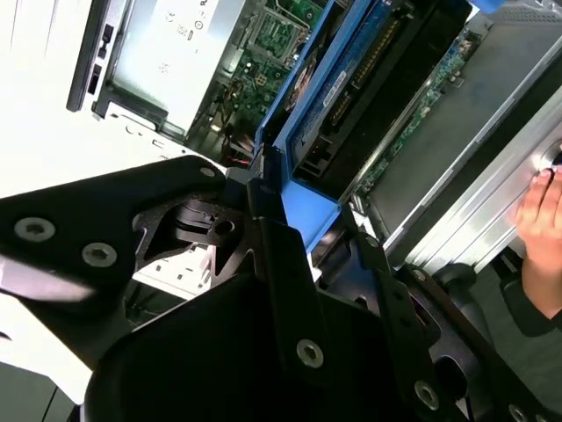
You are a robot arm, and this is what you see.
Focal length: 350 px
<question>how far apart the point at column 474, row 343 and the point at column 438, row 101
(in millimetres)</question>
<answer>412</answer>
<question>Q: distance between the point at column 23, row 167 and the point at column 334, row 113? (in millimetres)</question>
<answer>561</answer>
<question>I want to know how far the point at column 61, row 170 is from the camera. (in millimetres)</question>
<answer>516</answer>
